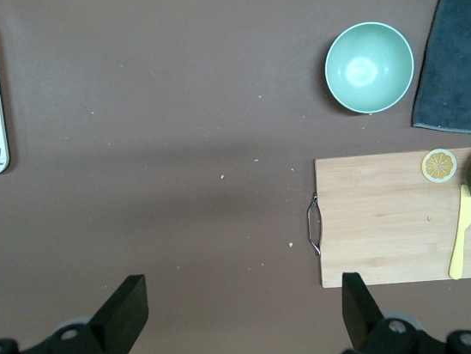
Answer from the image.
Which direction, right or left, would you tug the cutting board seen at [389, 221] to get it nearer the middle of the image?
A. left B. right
A. left
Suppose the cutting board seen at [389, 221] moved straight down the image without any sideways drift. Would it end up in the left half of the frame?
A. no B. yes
A. no
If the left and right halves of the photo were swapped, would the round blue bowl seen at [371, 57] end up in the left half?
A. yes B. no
A. yes
